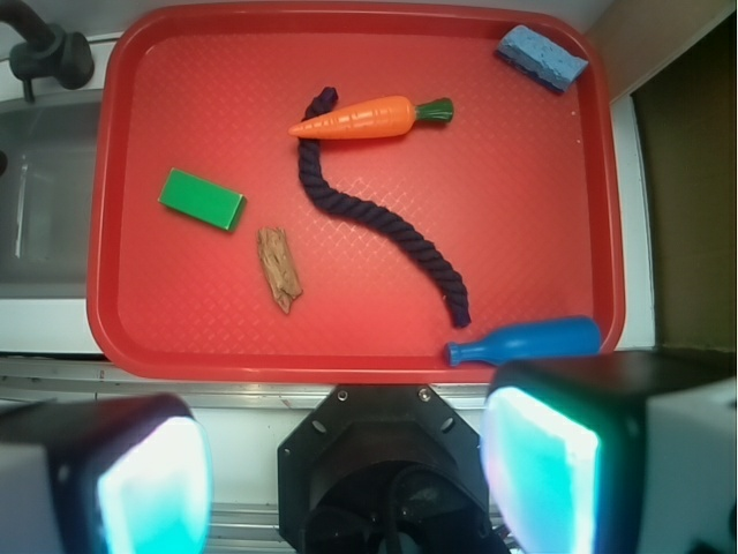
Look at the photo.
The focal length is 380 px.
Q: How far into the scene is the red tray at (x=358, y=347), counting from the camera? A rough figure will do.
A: 286 millimetres
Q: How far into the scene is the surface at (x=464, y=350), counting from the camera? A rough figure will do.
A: 267 millimetres
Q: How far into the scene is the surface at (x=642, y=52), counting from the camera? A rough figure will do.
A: 269 millimetres
